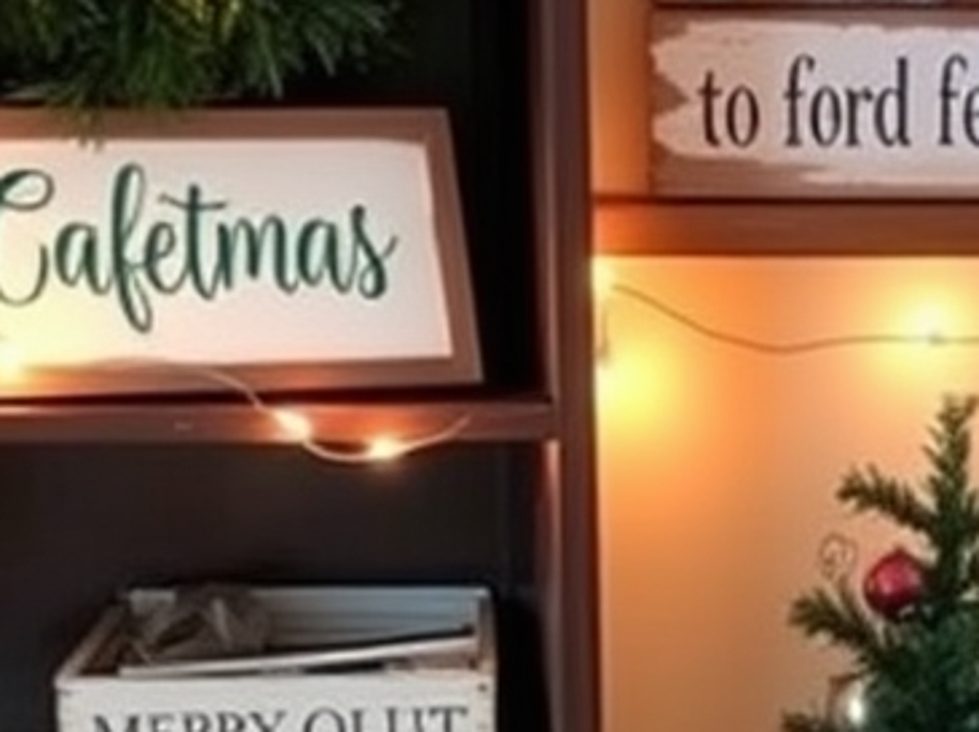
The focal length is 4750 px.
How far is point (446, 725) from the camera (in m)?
2.287
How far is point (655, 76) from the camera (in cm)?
245.9
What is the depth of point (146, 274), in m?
2.241
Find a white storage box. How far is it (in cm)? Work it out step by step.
Location: (285, 701)
Edge pixels: (57, 719), (492, 682)
Span in pixels = √((492 - 57)² + (719 - 682)²) = 437 px
Actual span ≈ 21.0 cm
Depth = focal length × actual span / span in pixels = 4750 × 21.0 / 437 = 228.3 cm
